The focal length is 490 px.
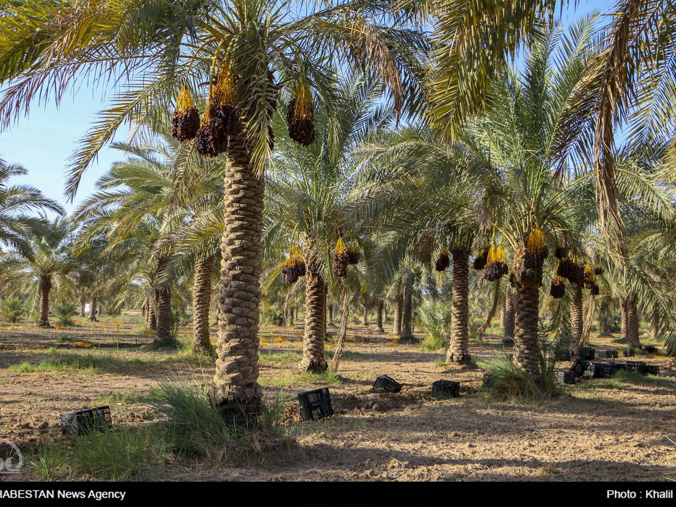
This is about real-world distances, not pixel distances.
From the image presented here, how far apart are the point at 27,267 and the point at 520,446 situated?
30.2 metres

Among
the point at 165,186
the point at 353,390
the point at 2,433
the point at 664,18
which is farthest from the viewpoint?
the point at 165,186

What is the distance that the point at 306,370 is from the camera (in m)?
12.1

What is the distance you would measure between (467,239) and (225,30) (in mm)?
9236

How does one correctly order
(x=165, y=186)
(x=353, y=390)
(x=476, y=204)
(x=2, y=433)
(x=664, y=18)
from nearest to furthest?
(x=664, y=18) → (x=2, y=433) → (x=476, y=204) → (x=353, y=390) → (x=165, y=186)

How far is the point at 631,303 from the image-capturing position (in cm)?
2252

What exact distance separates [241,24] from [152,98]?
1759mm

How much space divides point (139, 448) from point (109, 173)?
42.5 feet

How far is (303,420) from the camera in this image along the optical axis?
7583 mm

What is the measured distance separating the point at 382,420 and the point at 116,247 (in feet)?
48.1

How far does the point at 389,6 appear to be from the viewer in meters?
6.95

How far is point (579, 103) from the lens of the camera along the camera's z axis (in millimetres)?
7546

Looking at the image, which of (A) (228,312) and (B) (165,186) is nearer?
(A) (228,312)

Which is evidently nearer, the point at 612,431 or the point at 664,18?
the point at 664,18

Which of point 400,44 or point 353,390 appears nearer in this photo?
point 400,44

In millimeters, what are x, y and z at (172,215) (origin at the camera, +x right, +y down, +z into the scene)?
(-4168, -963, 12393)

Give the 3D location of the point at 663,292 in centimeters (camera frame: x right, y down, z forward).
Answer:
(696, 83, 1021)

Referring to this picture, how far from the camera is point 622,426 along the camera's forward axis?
294 inches

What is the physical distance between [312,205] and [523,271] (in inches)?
200

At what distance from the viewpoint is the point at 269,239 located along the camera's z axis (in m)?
11.9

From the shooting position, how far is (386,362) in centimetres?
1671

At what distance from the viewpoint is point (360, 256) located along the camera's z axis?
592 inches

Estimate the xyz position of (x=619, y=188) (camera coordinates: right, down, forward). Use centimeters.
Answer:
(559, -129, 950)
